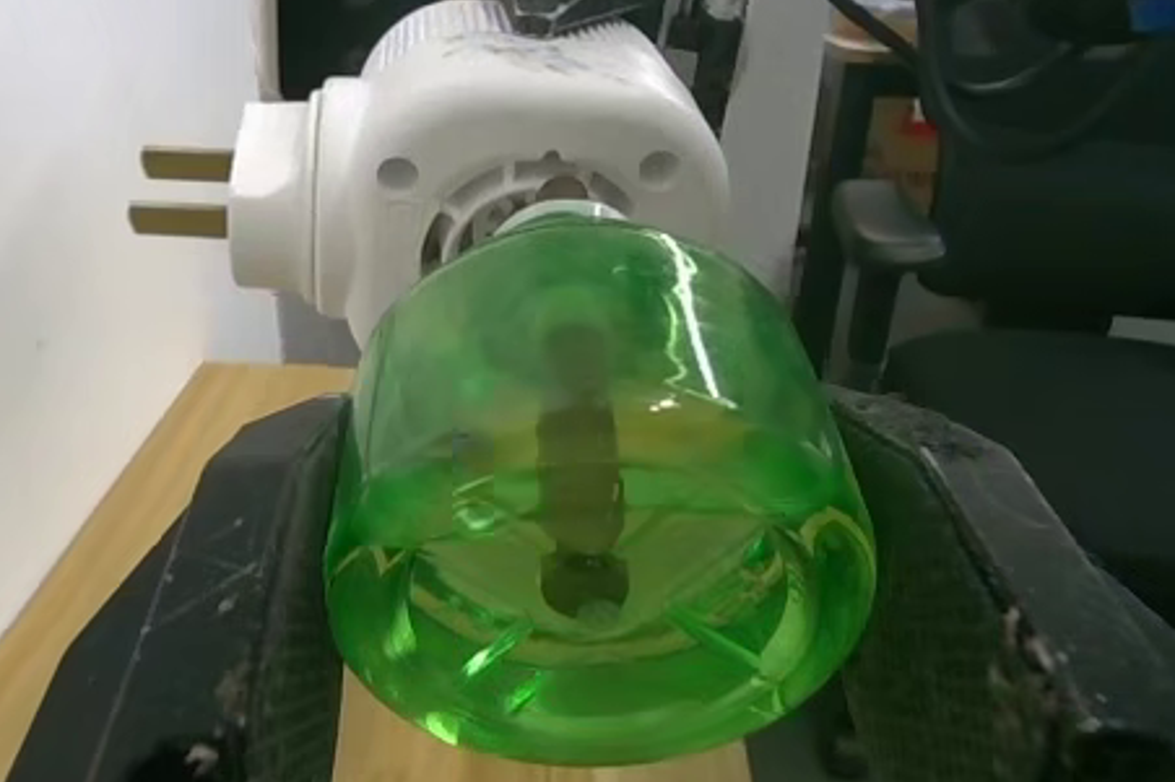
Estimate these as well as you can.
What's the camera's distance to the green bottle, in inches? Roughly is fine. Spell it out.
Three inches
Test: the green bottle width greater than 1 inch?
Yes
